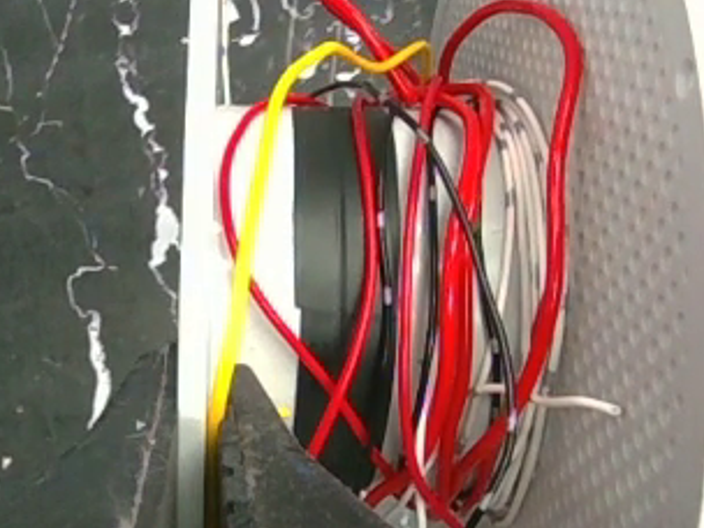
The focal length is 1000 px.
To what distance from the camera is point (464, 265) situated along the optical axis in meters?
0.171

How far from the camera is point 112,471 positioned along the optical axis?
9.6 centimetres

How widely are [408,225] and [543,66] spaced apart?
1.40 inches

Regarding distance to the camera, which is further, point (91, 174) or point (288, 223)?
point (91, 174)

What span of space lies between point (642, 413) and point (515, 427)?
0.027m

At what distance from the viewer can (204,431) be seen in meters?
0.120

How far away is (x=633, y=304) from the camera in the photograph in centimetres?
14.6

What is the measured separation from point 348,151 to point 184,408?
0.268ft

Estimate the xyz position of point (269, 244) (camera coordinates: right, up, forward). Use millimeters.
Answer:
(-15, 3, 178)

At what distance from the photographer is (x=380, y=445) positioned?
0.176 metres

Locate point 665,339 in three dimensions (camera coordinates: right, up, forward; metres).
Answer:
(0.040, -0.010, 0.137)

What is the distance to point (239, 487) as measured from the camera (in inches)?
3.74

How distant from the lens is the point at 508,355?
0.167 meters

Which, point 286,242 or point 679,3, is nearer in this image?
point 679,3

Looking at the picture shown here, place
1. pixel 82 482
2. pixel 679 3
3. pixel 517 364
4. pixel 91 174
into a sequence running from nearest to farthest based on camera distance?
1. pixel 82 482
2. pixel 679 3
3. pixel 517 364
4. pixel 91 174

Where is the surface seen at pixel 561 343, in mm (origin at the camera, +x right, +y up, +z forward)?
(33, -13, 166)

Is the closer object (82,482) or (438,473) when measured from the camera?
(82,482)

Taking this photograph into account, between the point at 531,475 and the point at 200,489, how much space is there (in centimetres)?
7.3

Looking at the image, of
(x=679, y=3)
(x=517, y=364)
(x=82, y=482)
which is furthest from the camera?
(x=517, y=364)

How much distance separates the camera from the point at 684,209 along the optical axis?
0.444ft

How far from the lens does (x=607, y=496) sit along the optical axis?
0.487 feet

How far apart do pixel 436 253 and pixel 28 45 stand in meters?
0.332

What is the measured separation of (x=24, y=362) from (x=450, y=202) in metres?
0.294
